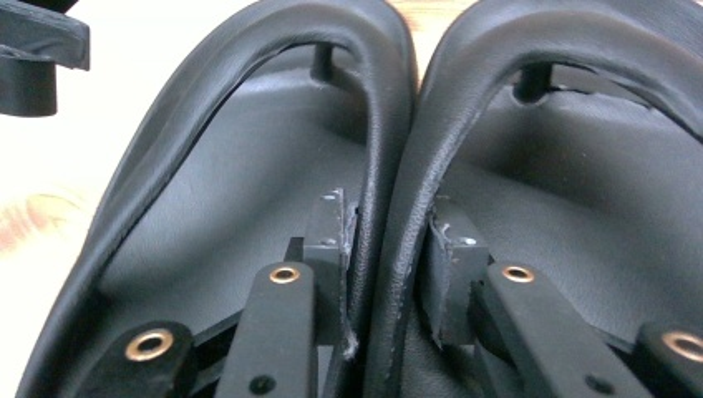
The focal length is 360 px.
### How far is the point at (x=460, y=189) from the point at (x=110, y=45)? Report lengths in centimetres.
30.8 cm

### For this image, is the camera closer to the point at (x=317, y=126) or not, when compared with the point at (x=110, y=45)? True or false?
true

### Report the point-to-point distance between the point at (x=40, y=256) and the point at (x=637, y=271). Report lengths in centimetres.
27.5 cm

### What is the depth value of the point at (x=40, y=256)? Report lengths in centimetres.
20.0 cm

